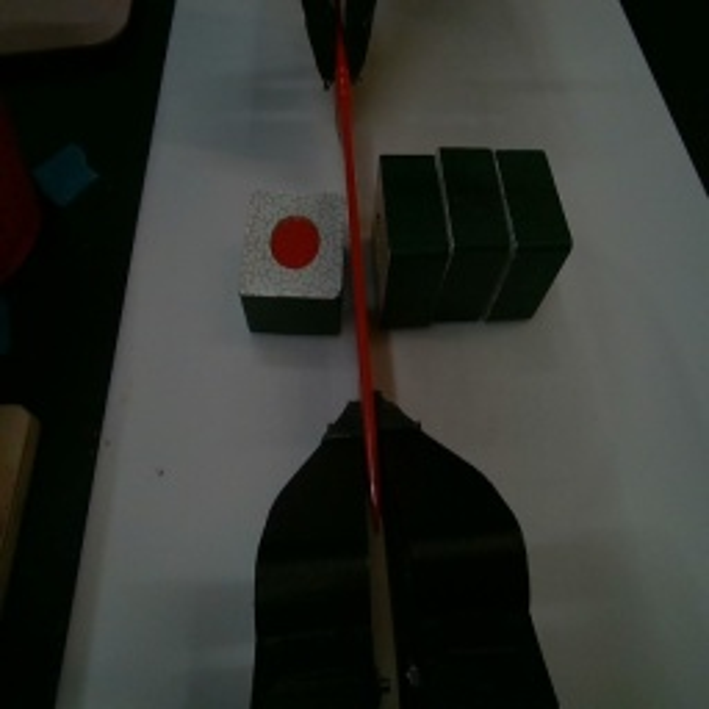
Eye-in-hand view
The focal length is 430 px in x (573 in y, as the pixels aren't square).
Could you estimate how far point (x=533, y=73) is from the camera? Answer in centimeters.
around 23.2 centimeters
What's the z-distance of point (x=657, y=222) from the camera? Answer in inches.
around 7.8 inches
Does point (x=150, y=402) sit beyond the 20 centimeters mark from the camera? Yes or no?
no
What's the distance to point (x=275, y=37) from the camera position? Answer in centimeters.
around 23.3 centimeters
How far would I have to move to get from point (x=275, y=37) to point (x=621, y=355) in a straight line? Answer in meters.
around 0.210 meters
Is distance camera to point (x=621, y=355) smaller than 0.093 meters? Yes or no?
no
